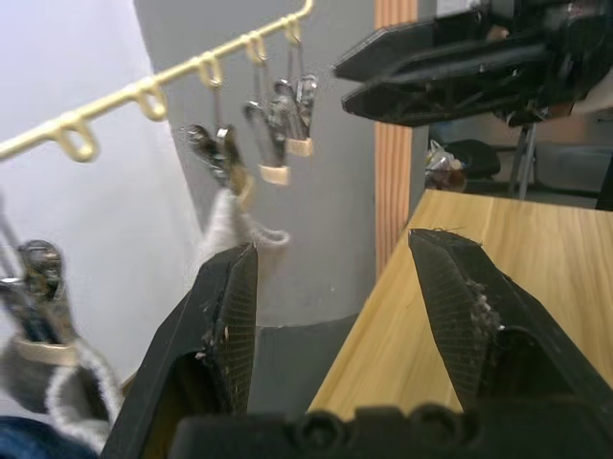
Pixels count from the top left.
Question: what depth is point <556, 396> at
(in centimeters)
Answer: 6.1 centimeters

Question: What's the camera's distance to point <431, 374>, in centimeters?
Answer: 31.8 centimeters

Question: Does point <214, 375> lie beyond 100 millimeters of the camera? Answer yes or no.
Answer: No

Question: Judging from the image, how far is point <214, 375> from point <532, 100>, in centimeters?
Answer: 14.9 centimeters

